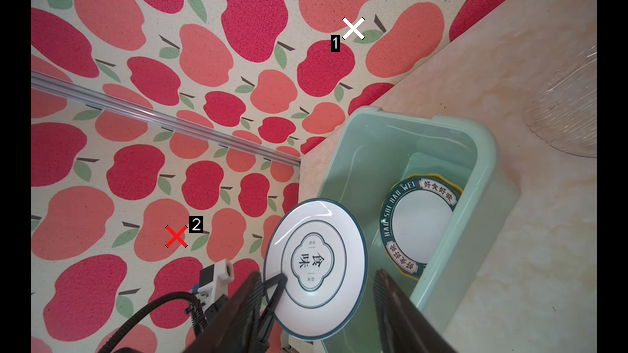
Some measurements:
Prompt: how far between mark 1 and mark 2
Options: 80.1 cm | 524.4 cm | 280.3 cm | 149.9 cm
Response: 80.1 cm

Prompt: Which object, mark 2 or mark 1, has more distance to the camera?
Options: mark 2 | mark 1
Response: mark 2

